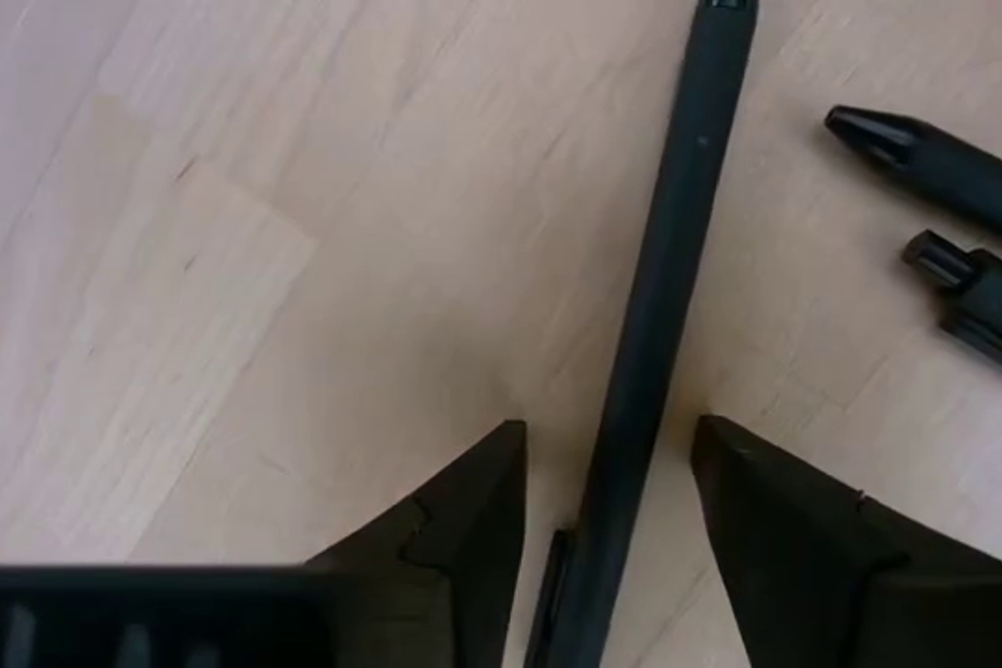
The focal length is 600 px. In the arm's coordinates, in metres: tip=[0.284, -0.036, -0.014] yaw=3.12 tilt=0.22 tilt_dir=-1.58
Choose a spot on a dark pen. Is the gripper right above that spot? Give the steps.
Dark pen: at (950, 173)
Where the gripper would land: (600, 445)
Offset right in the picture ≈ 0.053 m
Offset up in the picture ≈ 0.047 m
Picture right, in the arm's axes = (cos(yaw), sin(yaw)) = (cos(3.12), sin(3.12)) = (-1.000, 0.022)
Picture up, in the arm's axes = (-sin(yaw), cos(yaw)) = (-0.022, -1.000)
Move = offset right * picture right + offset up * picture up = 0.053 * (-1.000, 0.022) + 0.047 * (-0.022, -1.000) = (-0.054, -0.046) m
Goal = tip + move = (0.284, -0.036) + (-0.054, -0.046) = (0.230, -0.082) m
Length of the move = sqrt((-0.054)^2 + (-0.046)^2) = 0.071 m
Lined up (within 0.02 m)? 0.071 >= 0.02, so no
